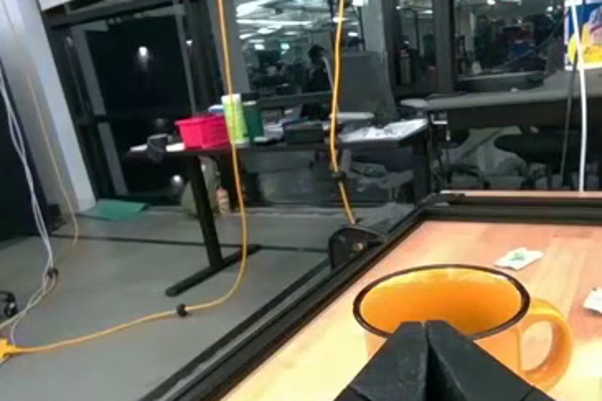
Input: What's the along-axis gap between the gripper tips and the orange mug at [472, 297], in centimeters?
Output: 25.5 cm
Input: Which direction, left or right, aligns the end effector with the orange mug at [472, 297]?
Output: right
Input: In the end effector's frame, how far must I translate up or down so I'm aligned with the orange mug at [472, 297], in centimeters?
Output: down by 10.4 cm
